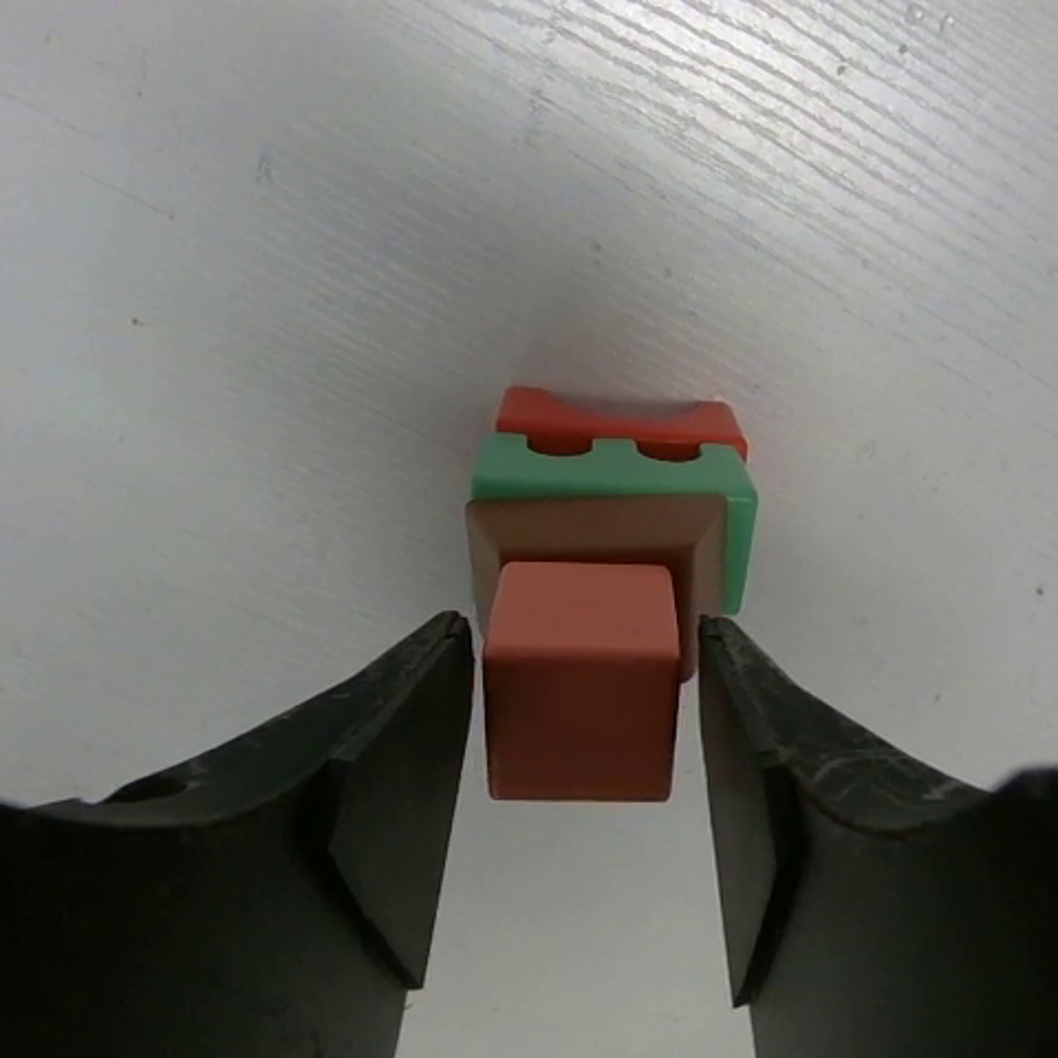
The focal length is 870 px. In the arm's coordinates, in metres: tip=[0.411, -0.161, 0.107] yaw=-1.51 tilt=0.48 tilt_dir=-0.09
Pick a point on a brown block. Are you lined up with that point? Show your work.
Brown block: at (583, 638)
Spot straight below the gripper: (582, 634)
Error right in the image ≈ 0.000 m
Error up in the image ≈ 0.009 m
Image right, in the arm's axes = (cos(yaw), sin(yaw)) = (cos(-1.51), sin(-1.51)) = (0.061, -0.998)
Image up, in the arm's axes = (-sin(yaw), cos(yaw)) = (0.998, 0.061)
Move = error right × image right + error up × image up = 0.000 × (0.061, -0.998) + 0.009 × (0.998, 0.061) = (0.009, 0.001) m
Goal = tip + move = (0.411, -0.161) + (0.009, 0.001) = (0.420, -0.160) m
Length of the move = √(0.009² + 0.001²) = 0.009 m
Lined up (within 0.02 m)? 0.009 < 0.02, so yes
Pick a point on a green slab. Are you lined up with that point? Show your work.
Green slab: at (510, 472)
Spot straight below the gripper: (582, 634)
Error right in the image ≈ -0.013 m
Error up in the image ≈ 0.017 m
Image right, in the arm's axes = (cos(yaw), sin(yaw)) = (cos(-1.51), sin(-1.51)) = (0.061, -0.998)
Image up, in the arm's axes = (-sin(yaw), cos(yaw)) = (0.998, 0.061)
Move = error right × image right + error up × image up = -0.013 × (0.061, -0.998) + 0.017 × (0.998, 0.061) = (0.016, 0.014) m
Goal = tip + move = (0.411, -0.161) + (0.016, 0.014) = (0.427, -0.147) m
Length of the move = √(0.016² + 0.014²) = 0.021 m
Lined up (within 0.02 m)? 0.021 ≥ 0.02, so no
